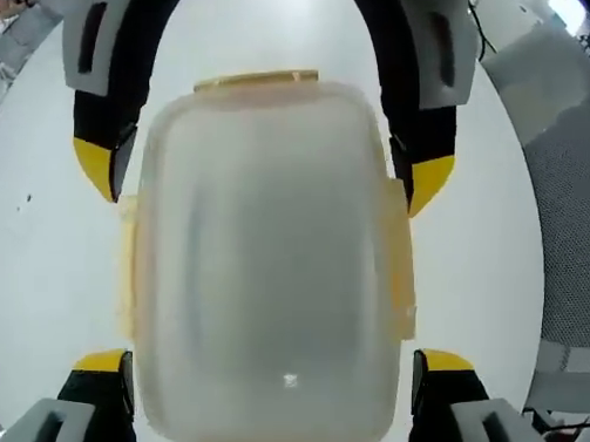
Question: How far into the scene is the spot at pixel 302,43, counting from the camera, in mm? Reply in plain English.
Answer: The distance from the camera to the spot at pixel 302,43 is 208 mm.

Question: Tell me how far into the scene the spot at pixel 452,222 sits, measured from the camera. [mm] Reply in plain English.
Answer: The depth of the spot at pixel 452,222 is 161 mm.

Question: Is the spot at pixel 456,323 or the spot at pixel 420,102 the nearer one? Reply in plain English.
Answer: Of the spot at pixel 456,323 and the spot at pixel 420,102, the lower depth value goes to the spot at pixel 420,102.

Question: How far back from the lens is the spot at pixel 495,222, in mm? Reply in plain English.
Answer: The spot at pixel 495,222 sits 161 mm from the camera.

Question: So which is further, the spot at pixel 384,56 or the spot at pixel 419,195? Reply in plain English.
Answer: Comparing the spot at pixel 419,195 and the spot at pixel 384,56, the more distant object is the spot at pixel 419,195.

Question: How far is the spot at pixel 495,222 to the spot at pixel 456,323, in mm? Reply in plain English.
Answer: Straight-line distance, the spot at pixel 495,222 to the spot at pixel 456,323: 92 mm.

